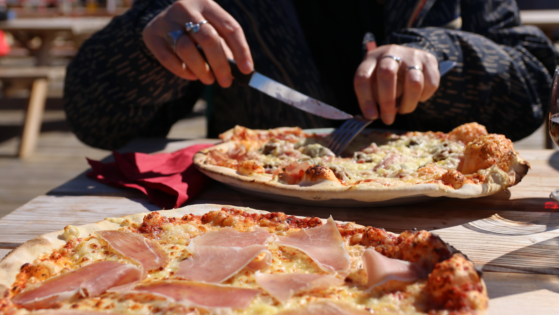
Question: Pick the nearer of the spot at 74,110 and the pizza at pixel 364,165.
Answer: pizza at pixel 364,165

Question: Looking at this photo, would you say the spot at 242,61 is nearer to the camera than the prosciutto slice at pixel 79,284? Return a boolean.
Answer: False

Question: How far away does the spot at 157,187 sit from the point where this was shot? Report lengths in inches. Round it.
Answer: 19

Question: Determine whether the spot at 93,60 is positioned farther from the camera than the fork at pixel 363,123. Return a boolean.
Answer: True

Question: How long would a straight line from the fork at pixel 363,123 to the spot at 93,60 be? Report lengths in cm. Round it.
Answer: 36

